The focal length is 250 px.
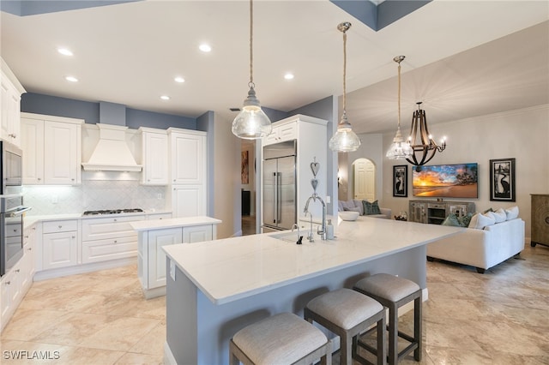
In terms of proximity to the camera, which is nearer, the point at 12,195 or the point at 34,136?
the point at 12,195

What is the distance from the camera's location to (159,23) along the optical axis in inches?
85.0

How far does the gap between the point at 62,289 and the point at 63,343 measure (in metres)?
1.44

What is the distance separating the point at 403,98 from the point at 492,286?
131 inches

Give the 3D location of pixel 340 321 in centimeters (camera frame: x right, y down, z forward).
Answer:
(40, 83, 150)

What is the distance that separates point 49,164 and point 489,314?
601 cm

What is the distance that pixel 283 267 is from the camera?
1397 millimetres

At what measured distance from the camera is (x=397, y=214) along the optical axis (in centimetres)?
803

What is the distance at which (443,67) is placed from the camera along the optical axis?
135 inches

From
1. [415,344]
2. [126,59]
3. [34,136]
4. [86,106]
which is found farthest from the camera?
[86,106]

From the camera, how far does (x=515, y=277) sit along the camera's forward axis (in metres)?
3.73

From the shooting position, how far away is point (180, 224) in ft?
9.91

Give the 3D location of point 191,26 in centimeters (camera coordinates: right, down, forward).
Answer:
(-72, -136, 219)

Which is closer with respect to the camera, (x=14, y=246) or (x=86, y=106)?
(x=14, y=246)

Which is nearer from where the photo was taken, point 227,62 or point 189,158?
point 227,62

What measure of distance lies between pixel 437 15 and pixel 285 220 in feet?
9.67

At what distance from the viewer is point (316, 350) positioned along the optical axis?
1.29m

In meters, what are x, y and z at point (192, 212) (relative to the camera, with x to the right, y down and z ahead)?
(-1.55, 0.58, 4.77)

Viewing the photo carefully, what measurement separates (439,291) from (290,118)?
3.09 m

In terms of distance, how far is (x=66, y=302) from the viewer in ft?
9.59

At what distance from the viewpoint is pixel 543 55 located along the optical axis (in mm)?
3090

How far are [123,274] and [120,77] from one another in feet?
9.27

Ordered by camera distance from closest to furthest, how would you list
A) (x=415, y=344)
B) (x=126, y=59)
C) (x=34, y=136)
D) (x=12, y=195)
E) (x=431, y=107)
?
(x=415, y=344), (x=12, y=195), (x=126, y=59), (x=34, y=136), (x=431, y=107)
